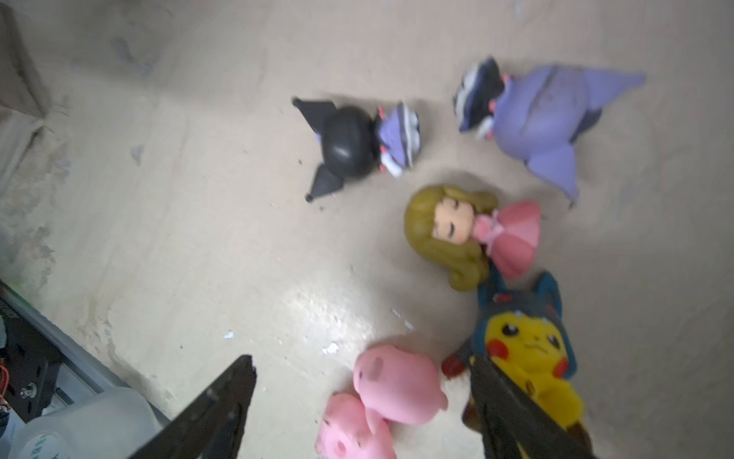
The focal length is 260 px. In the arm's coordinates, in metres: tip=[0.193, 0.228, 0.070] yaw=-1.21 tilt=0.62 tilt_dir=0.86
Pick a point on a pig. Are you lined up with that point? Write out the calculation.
Pig: pixel (397, 385)
Where the gripper would land if it went straight down: (393, 326)
Offset right in the picture ≈ 0.007 m
Offset up in the picture ≈ -0.020 m
Picture right, in the arm's axes = (cos(yaw), sin(yaw)) = (cos(-1.21), sin(-1.21)) = (0.353, -0.936)
Picture up, in the arm's axes = (-sin(yaw), cos(yaw)) = (0.936, 0.353)
Move = offset right × picture right + offset up × picture up = 0.007 × (0.353, -0.936) + (-0.020) × (0.936, 0.353) = (-0.016, -0.014) m
Goal = tip + move = (0.193, 0.228) + (-0.016, -0.014) = (0.177, 0.214) m
Length of the move = √((-0.016)² + (-0.014)²) = 0.021 m
Lined up (within 0.02 m)? 0.021 ≥ 0.02, so no
